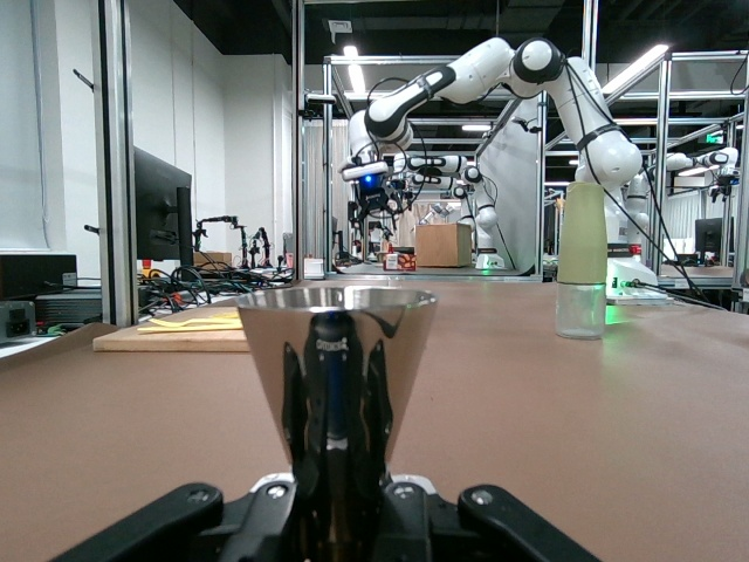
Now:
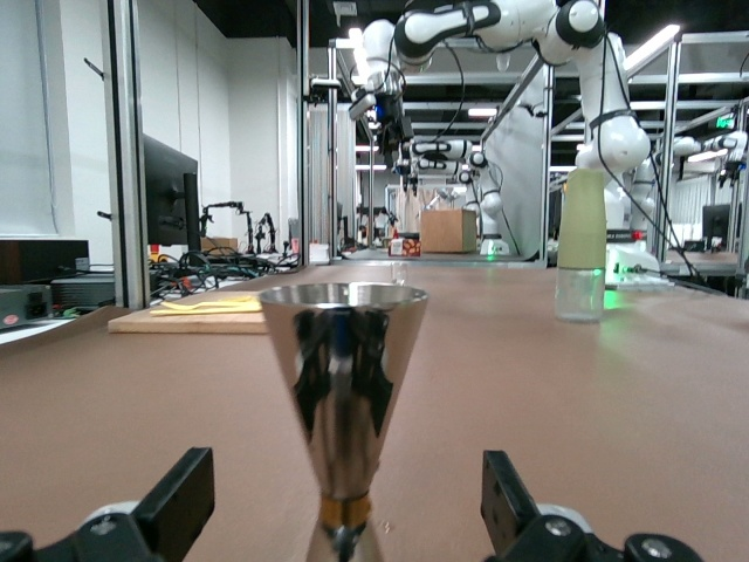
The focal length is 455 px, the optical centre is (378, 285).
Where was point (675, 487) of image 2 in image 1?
[702, 524]
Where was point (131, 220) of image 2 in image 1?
[120, 234]
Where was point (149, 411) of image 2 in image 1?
[130, 438]
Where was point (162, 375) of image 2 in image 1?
[146, 397]
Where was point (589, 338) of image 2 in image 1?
[592, 355]
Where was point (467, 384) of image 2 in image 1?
[469, 406]
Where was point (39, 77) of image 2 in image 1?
[33, 92]
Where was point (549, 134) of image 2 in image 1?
[543, 149]
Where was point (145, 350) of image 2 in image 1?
[131, 370]
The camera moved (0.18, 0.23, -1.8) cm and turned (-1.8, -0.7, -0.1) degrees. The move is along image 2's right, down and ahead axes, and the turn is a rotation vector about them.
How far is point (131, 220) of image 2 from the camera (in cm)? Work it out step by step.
Same point in image 1: (120, 234)
Lens distortion: small
With the camera's turn undone = (120, 234) rotated by (1.8, 0.7, 0.1) degrees = (126, 219)
Disparity in x = 126 - 131 = -5 px, too small to triangulate
Estimated depth ~ 72.6 cm
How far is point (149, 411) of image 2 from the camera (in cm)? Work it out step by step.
Same point in image 1: (130, 438)
Lens distortion: small
With the camera's turn undone = (130, 438) rotated by (1.8, 0.7, 0.1) degrees = (139, 421)
Disparity in x = 139 - 149 = -10 px
Pixels from centre = 139 - 378 = -239 px
Depth = (focal length * move right - pixels from centre * move ahead) / disparity = (455 * 0.18 - (-239) * (-1.8)) / (-10) = (81.9 - 430.2) / (-10) = -348.3 / (-10) = 34.8 cm
